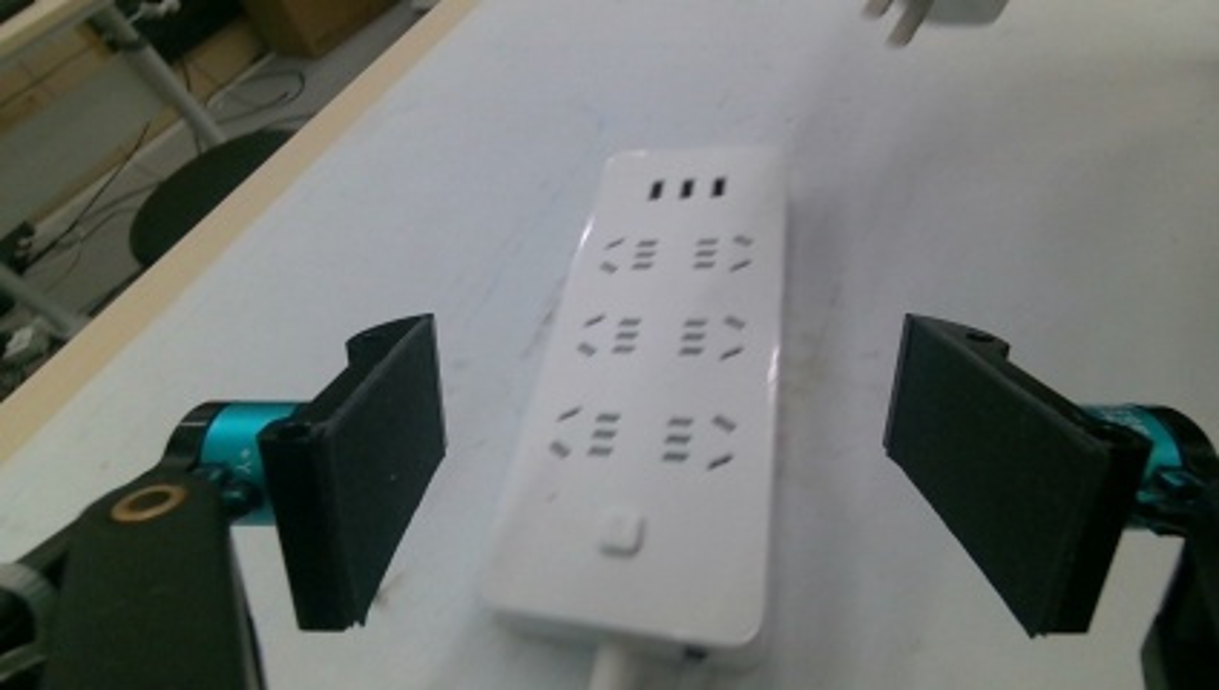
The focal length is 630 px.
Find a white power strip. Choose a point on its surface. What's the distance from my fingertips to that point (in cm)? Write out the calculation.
Where the fingertips would meet: pixel (663, 386), depth: about 11.4 cm
White power strip: pixel (677, 389), depth: about 21.7 cm
Forward = object depth - fingertip depth = 21.7 - 11.4 = 10.3 cm
Right of the fingertips: about 1.4 cm
Down from the fingertips: about 0.8 cm
Straight-line distance = sqrt(forward^2 + right^2 + down^2) = sqrt(10.3^2 + 1.4^2 + 0.8^2) = 10.4 cm
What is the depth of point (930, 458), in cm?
9.7
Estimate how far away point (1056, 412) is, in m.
0.073
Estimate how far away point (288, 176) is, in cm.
44.1
